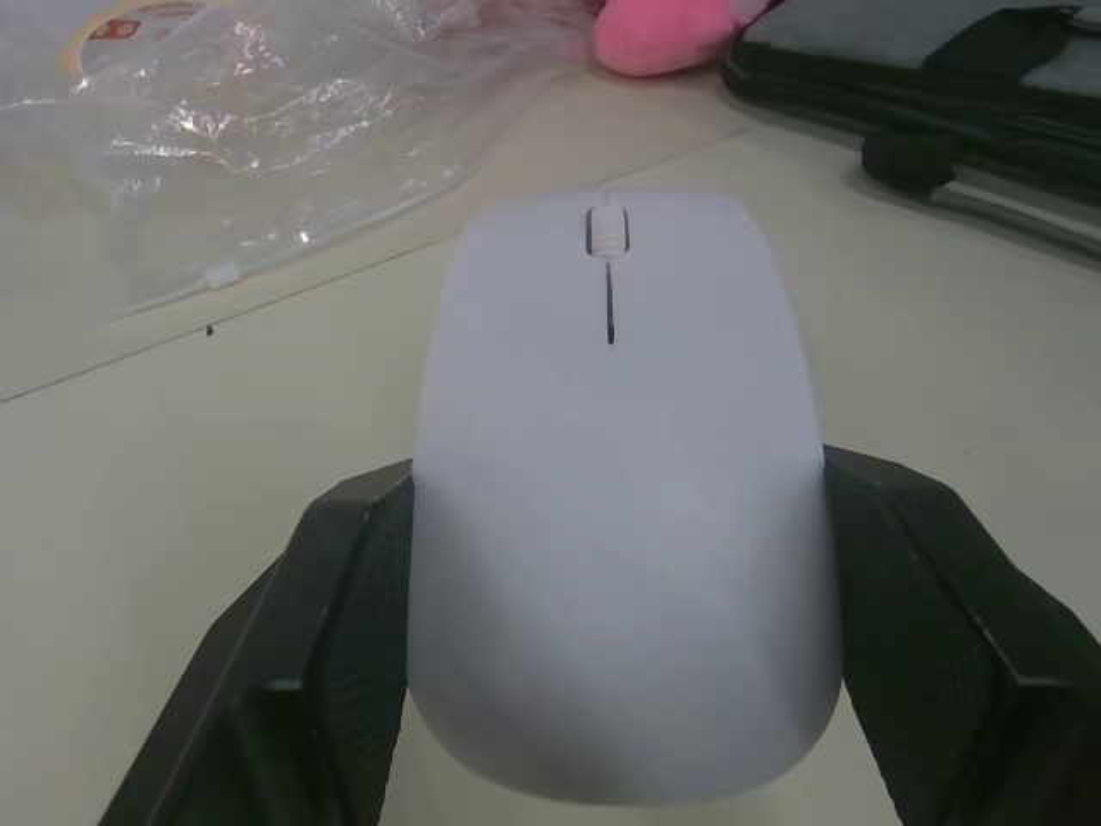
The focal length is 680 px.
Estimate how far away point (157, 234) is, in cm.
26.2
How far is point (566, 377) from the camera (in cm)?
9.5
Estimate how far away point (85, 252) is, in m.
0.27
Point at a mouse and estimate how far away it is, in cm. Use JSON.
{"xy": [625, 623], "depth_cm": 7.9}
